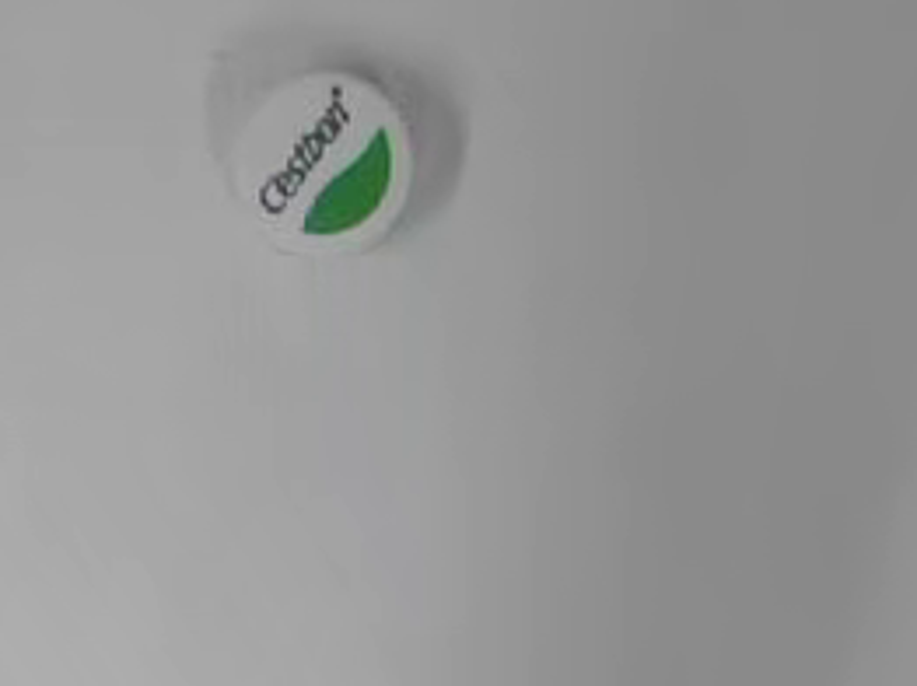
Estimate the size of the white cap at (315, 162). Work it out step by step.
True size ≈ 2.9 cm
Edges: (232, 162), (411, 162)
Size in the image = 411 − 232 = 179 px
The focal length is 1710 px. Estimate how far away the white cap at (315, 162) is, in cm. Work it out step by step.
Distance from the camera = focal length × true size ÷ size in the image = 1710 × 2.9 ÷ 179 = 27.7 cm
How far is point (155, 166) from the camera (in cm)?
29.6
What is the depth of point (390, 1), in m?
0.290
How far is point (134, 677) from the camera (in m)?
0.309
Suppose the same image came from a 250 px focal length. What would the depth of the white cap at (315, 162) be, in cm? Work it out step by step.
Distance from the camera = focal length × true size ÷ size in the image = 250 × 2.9 ÷ 179 = 4.1 cm
